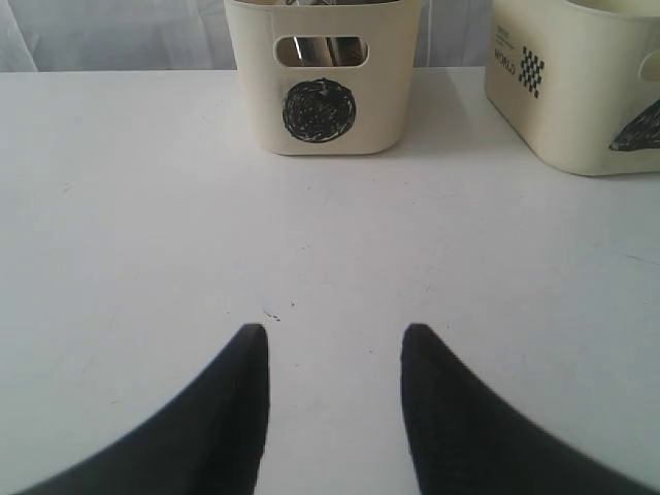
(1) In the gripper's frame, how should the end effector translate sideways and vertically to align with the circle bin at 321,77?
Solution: Move 0.3 inches to the left and 1.4 inches up.
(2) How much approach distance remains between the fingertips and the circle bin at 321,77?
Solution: The circle bin at 321,77 is 13.9 inches ahead.
